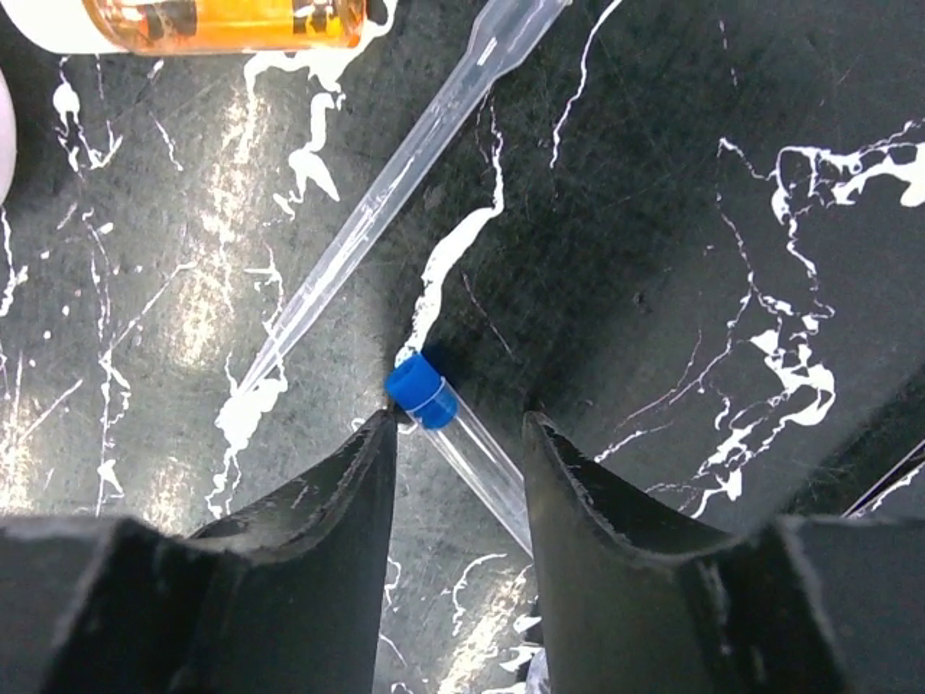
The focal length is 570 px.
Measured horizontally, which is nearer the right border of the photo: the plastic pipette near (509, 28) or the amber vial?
The plastic pipette
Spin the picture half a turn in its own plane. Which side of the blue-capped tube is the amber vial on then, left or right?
Right
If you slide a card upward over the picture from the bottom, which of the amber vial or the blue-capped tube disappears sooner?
The blue-capped tube
